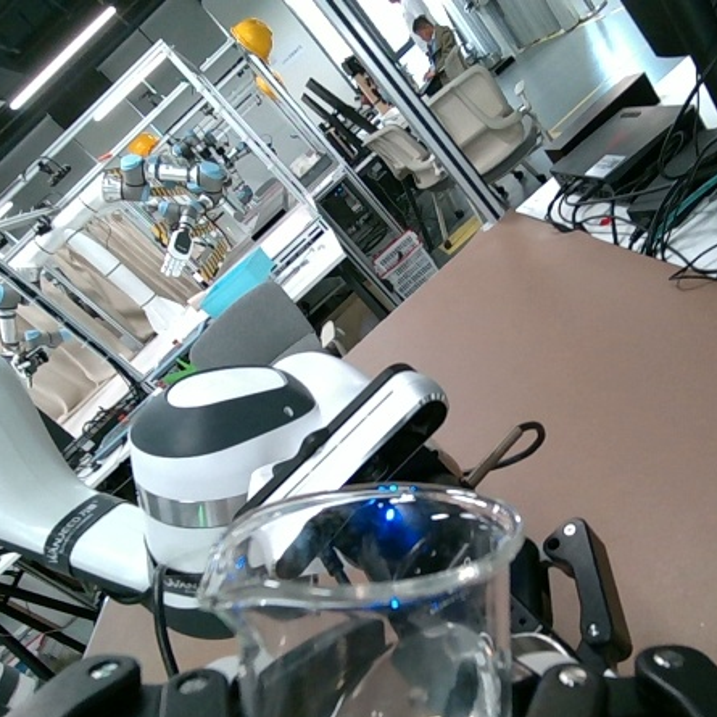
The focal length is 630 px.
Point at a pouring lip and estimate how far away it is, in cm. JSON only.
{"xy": [229, 595], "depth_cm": 10.4}
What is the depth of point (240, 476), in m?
0.257
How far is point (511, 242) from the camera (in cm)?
119.3
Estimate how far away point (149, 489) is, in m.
0.264
